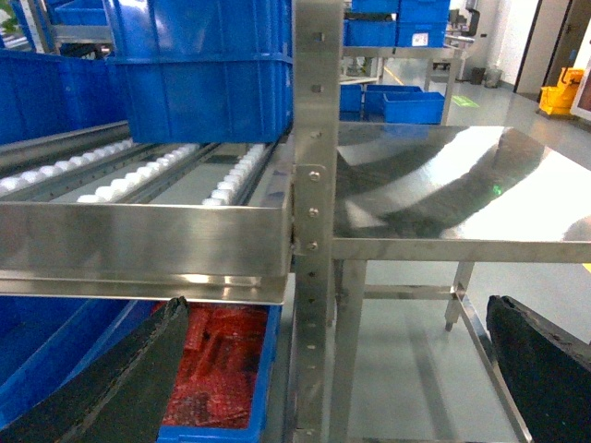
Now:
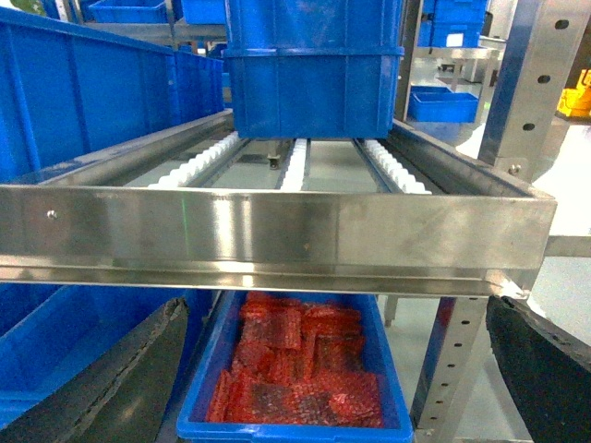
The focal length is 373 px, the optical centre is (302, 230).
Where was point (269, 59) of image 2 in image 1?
[151, 66]
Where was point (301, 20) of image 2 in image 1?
[178, 28]
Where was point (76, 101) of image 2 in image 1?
out of view
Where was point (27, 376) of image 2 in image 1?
out of view
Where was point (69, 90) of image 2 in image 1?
out of view
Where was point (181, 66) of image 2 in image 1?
[78, 73]
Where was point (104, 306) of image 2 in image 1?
[26, 309]
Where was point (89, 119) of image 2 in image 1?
out of view
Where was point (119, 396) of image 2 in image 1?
on the gripper
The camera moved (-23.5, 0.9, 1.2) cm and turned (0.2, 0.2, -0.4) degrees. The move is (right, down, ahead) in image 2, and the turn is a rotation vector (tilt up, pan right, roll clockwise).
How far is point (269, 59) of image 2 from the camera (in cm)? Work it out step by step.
Same point in image 1: (151, 66)
Lens distortion: small
Without the rotation = (151, 66) rotated by (-0.2, -0.2, 0.4) degrees = (151, 66)
Disparity in x = 151 - 269 = -118 px
Pixels from centre = 151 - 302 = -151 px
Depth = (focal length × move right - pixels from centre × move ahead) / disparity = (373 × (-23.5) - (-151) × 1.2) / (-118) = (-8765.5 - (-181.2)) / (-118) = -8584.3 / (-118) = 72.7 cm
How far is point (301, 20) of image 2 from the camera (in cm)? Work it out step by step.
Same point in image 1: (178, 28)
Lens distortion: small
Without the rotation = (178, 28) rotated by (-0.2, -0.2, 0.4) degrees = (178, 29)
Disparity in x = 178 - 301 = -123 px
Pixels from centre = 178 - 302 = -124 px
Depth = (focal length × move right - pixels from centre × move ahead) / disparity = (373 × (-23.5) - (-124) × 1.2) / (-123) = (-8765.5 - (-148.8)) / (-123) = -8616.7 / (-123) = 70.1 cm
